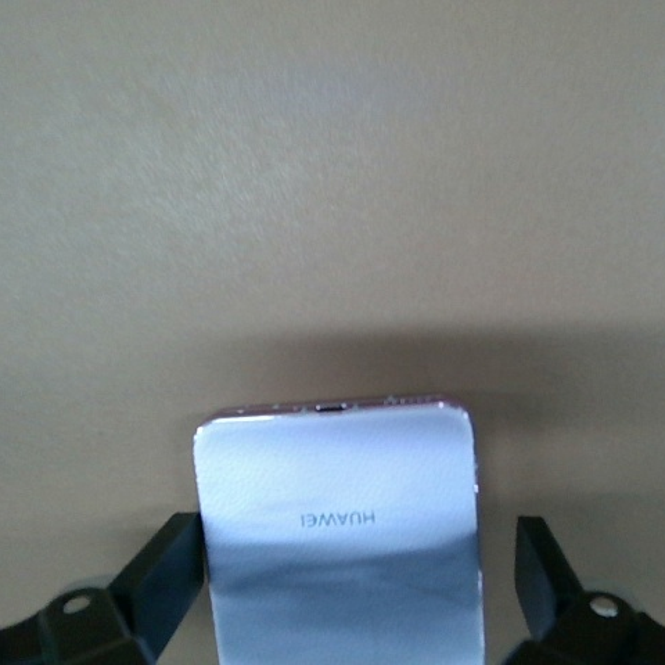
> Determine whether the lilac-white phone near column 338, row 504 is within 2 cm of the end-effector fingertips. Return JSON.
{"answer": false}
